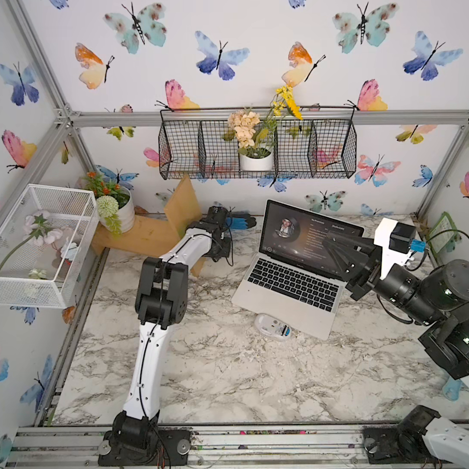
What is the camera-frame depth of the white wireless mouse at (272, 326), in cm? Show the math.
Edge pixels: (255, 319), (290, 333)
Real size ≈ 10.8 cm
Size in pixels = √((290 − 255)² + (333 − 319)²) = 38 px
Focal length ≈ 330 px
Distance from the camera = focal length × real size ÷ size in pixels = 330 × 10.8 ÷ 38 = 93.8 cm
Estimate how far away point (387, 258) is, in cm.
46.5
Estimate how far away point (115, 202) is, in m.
0.963
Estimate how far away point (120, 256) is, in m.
1.107
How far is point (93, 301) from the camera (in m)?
1.007
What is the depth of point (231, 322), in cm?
95.9
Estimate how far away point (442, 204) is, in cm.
120.3
